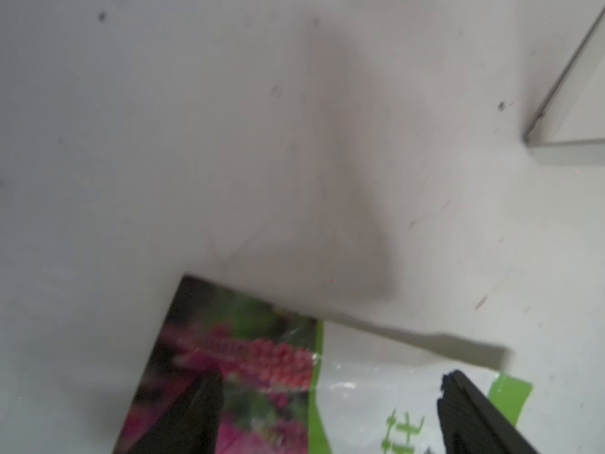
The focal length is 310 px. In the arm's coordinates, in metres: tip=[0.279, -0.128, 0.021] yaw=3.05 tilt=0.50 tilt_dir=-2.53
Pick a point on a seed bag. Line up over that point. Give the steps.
Seed bag: pixel (277, 368)
Going straight down, the gripper lands at: (321, 365)
Error right in the image ≈ -0.015 m
Error up in the image ≈ 0.003 m
Image right, in the arm's axes = (cos(yaw), sin(yaw)) = (cos(3.05), sin(3.05)) = (-0.996, 0.091)
Image up, in the arm's axes = (-sin(yaw), cos(yaw)) = (-0.091, -0.996)
Move = error right · image right + error up · image up = -0.015 · (-0.996, 0.091) + 0.003 · (-0.091, -0.996) = (0.015, -0.004) m
New position = tip + move = (0.279, -0.128) + (0.015, -0.004) = (0.294, -0.132) m
Length of the move = √(0.015² + (-0.004)²) = 0.016 m
Already lined up (within 0.02 m)? 0.016 < 0.02, so yes
